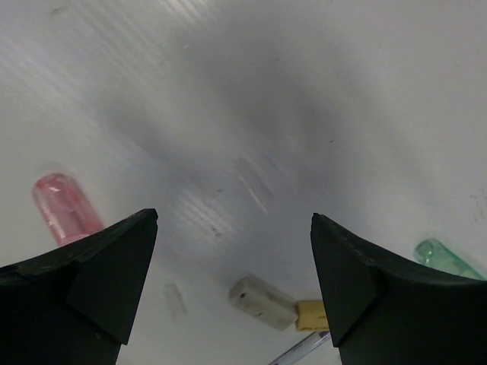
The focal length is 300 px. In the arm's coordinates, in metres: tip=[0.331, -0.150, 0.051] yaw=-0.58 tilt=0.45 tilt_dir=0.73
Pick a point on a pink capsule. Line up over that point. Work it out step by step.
Pink capsule: at (70, 216)
Going straight down, the gripper lands at: (226, 186)
Offset right in the picture ≈ -0.091 m
Offset up in the picture ≈ -0.012 m
Picture right, in the arm's axes = (cos(yaw), sin(yaw)) = (cos(-0.58), sin(-0.58)) = (0.836, -0.548)
Picture up, in the arm's axes = (-sin(yaw), cos(yaw)) = (0.548, 0.836)
Move = offset right × picture right + offset up × picture up = -0.091 × (0.836, -0.548) + (-0.012) × (0.548, 0.836) = (-0.083, 0.040) m
Target = tip + move = (0.331, -0.150) + (-0.083, 0.040) = (0.248, -0.110) m
Length of the move = √((-0.083)² + 0.040²) = 0.092 m
Lined up before the move (within 0.02 m)? 0.092 ≥ 0.02, so no
